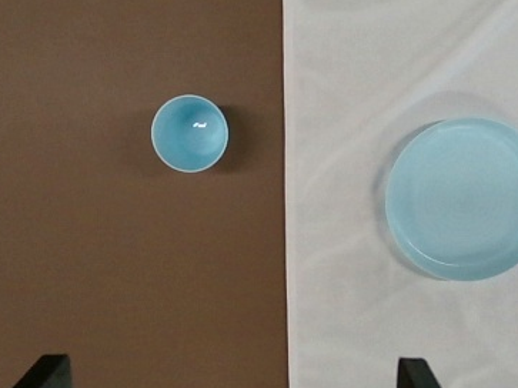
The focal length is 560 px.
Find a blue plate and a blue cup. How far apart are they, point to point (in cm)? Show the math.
Blue plate: pixel (468, 196), depth ≈ 62.7 cm
Blue cup: pixel (189, 131), depth ≈ 62.2 cm
Gap across the image ≈ 32.5 cm
Depth gap = 62.7 - 62.2 = 0.5 cm
Straight-line distance = sqrt(gap across the image^2 + depth gap^2) = sqrt(32.5^2 + 0.5^2) = 32.5 cm
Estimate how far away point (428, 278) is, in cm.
64.1
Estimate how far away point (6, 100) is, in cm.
63.5
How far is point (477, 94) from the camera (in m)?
0.620
